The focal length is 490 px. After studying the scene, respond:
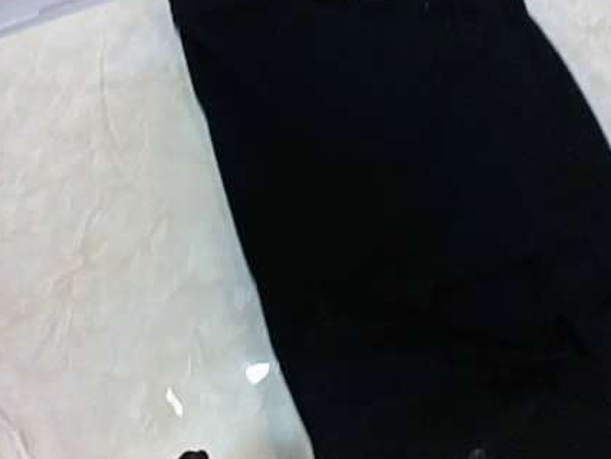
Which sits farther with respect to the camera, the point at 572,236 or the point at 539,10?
the point at 539,10

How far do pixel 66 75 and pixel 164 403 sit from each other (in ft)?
0.774

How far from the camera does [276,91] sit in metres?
0.308

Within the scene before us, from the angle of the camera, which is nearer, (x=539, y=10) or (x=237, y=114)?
(x=237, y=114)

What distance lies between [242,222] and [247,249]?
17 millimetres

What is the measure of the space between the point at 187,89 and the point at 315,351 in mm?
192

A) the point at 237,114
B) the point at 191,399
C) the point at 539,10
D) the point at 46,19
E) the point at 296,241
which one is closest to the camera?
the point at 191,399

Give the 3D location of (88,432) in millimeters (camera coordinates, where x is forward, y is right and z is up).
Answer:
(234, -120, -110)

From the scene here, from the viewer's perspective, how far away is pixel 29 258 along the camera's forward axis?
0.869ft

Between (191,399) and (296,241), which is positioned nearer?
(191,399)

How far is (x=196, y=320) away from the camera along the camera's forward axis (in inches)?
10.39

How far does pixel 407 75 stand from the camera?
32.8cm

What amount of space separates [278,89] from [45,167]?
16.1cm

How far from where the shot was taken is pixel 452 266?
0.280m

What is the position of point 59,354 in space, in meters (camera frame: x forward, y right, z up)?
(0.248, -0.140, -0.070)

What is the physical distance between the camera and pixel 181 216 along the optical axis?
285 millimetres

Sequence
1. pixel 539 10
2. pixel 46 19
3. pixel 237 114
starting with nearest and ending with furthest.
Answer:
pixel 237 114
pixel 46 19
pixel 539 10

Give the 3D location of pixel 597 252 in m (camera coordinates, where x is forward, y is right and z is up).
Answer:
(0.297, 0.202, -0.016)

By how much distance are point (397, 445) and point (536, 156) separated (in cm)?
21.7

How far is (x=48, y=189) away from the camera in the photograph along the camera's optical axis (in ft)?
0.925

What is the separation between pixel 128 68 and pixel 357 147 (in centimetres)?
17.2

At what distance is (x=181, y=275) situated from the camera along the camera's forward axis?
273 millimetres

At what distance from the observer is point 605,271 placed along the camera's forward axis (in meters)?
0.294
